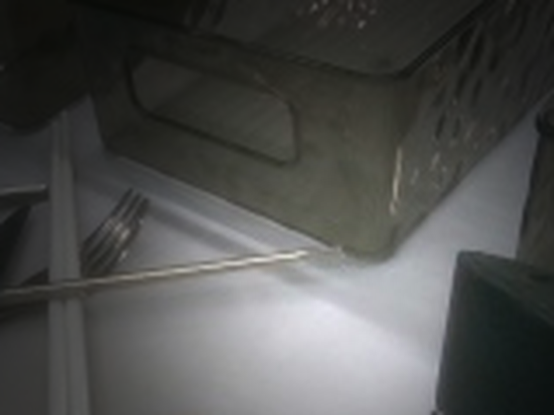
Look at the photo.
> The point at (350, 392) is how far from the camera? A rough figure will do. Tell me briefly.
Somewhere near 10in.
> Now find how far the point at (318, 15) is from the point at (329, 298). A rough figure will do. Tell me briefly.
About 9in apart.
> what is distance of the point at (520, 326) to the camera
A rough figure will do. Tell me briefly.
I'd say 4in.
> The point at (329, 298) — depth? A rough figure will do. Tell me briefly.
Its depth is about 11in.
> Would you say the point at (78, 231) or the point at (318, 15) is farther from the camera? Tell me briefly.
The point at (318, 15), I'd say.
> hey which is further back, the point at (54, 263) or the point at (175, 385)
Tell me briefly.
I think the point at (54, 263).
